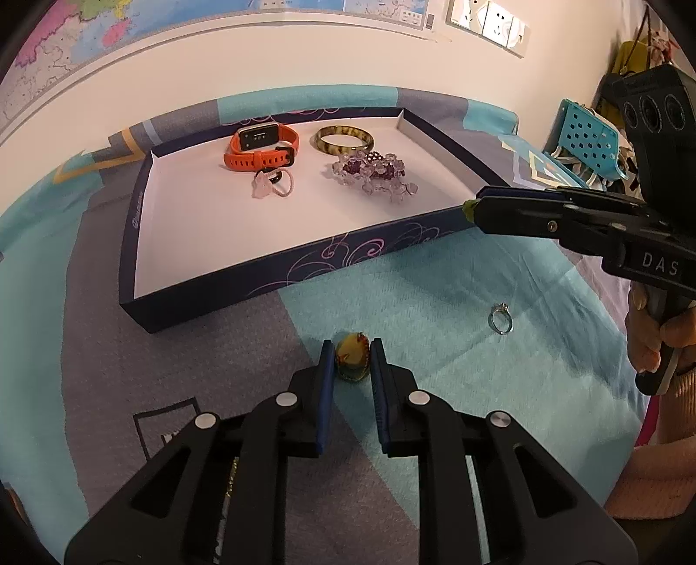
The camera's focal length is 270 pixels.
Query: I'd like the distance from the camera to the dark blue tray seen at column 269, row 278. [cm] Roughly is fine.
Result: 13 cm
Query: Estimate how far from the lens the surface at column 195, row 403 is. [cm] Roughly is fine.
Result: 10 cm
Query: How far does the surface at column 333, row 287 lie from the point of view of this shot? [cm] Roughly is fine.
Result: 15 cm
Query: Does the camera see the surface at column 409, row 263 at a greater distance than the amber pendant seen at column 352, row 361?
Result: yes
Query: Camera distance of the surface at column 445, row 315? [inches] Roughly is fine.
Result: 6 in
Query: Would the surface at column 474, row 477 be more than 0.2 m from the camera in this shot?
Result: no
